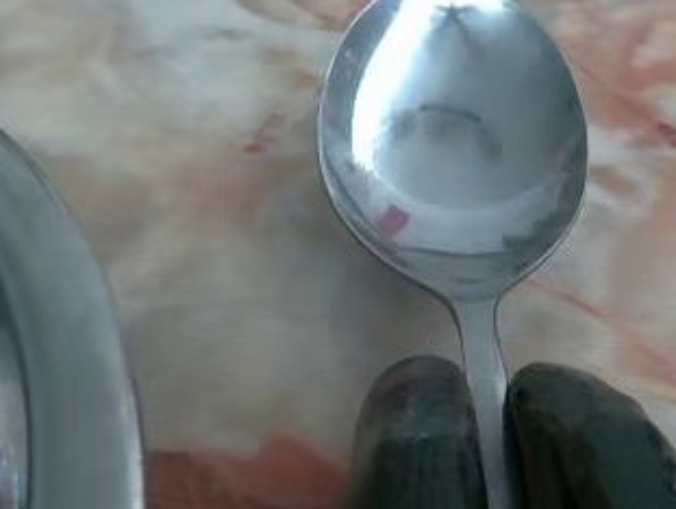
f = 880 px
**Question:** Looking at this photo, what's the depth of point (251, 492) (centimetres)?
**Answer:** about 11.5 cm

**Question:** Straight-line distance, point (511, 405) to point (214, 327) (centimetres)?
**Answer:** about 6.1 cm

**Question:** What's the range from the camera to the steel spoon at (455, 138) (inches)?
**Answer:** about 5.1 in

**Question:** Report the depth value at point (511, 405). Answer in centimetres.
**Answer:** about 8.6 cm

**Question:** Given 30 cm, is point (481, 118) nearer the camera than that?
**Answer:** yep

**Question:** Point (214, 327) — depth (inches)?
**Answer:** about 5.3 in

